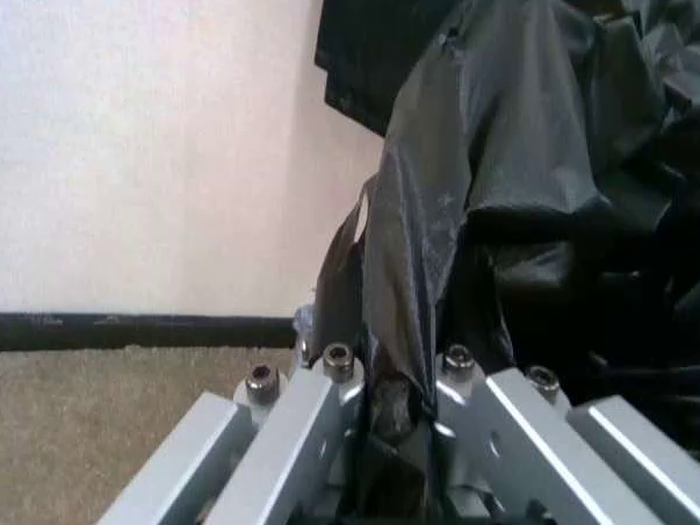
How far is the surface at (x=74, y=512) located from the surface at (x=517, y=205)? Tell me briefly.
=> Straight-line distance, the surface at (x=74, y=512) to the surface at (x=517, y=205): 51 cm.
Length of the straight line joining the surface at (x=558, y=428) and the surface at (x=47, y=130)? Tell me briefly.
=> The Euclidean distance from the surface at (x=558, y=428) to the surface at (x=47, y=130) measures 42 cm.
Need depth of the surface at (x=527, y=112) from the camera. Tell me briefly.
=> In camera coordinates, the surface at (x=527, y=112) has a depth of 10 cm.
